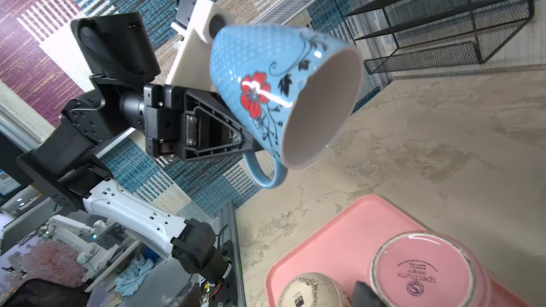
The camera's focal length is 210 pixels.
**Question:** Which of the handle at x=253, y=167 or the pink mug at x=429, y=278 would come nearer the other if slid rightward in the camera's view?
**Answer:** The handle.

**Question:** After the wrist spins the camera 180 degrees about its viewing axis, where does the pink mug at x=429, y=278 appear, left or right?
**Answer:** Left.

**Question:** Treating the picture as a map oriented with north at the top, which is further south: the pink mug at x=429, y=278 or the handle at x=253, y=167?
**Answer:** The pink mug.

**Question:** If this were one lens of a stereo pair, which would show the smaller disparity between left and right images: the handle at x=253, y=167 or the blue mug at x=287, y=75?
**Answer:** The handle.

